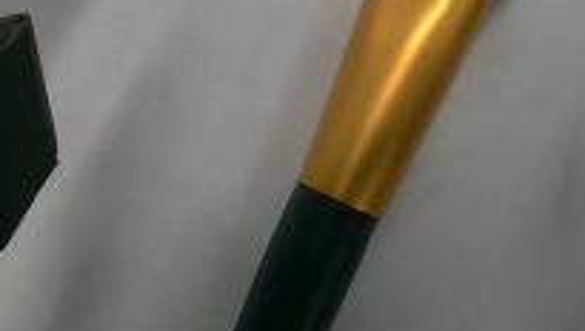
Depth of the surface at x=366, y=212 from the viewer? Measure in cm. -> around 11cm
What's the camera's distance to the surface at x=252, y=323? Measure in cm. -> around 12cm
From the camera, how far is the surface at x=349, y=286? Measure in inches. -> around 5in
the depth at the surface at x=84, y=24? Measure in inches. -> around 5in
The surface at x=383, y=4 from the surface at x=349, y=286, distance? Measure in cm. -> around 5cm
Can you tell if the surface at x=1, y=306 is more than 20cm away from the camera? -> no
